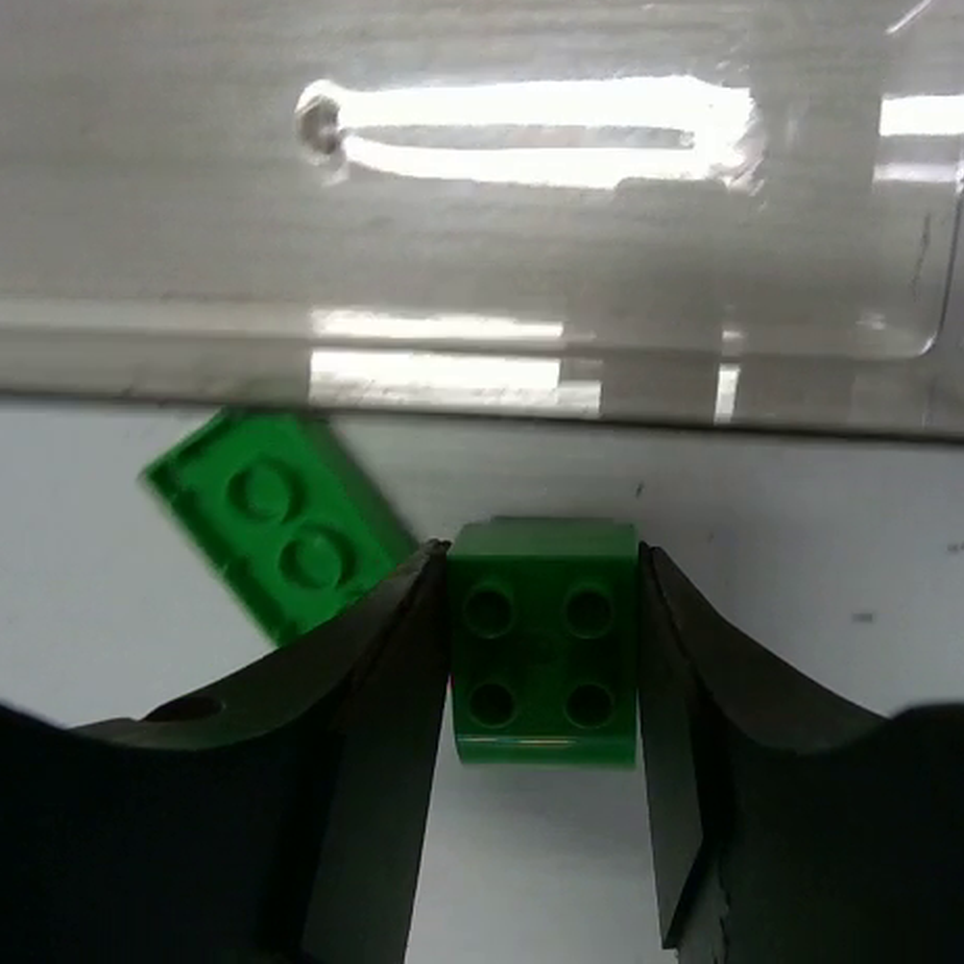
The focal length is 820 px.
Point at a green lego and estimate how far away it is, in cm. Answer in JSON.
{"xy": [268, 493], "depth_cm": 15.5}
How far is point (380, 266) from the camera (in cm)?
15.0
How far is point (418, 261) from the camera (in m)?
0.150
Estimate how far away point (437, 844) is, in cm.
18.4
